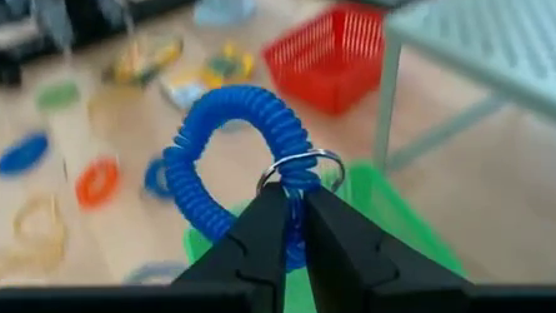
Please tell me the depth of the spot at (472, 124) as seen from the camera. 425 mm.
What's the depth to the spot at (456, 88)? 473 mm.
Quick one: depth of the spot at (442, 140)? 411 mm.
How much distance lies between the spot at (456, 88) and the spot at (442, 140), point to point? 98 mm.
Which of these is closer to the viewer: the spot at (243, 254) or the spot at (342, 10)? The spot at (243, 254).
